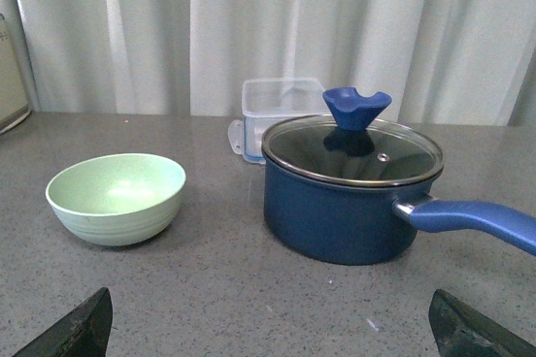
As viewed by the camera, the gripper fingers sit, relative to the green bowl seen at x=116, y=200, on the right.
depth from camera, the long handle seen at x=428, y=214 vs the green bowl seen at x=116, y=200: closer
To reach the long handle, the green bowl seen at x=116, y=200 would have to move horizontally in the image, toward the right.
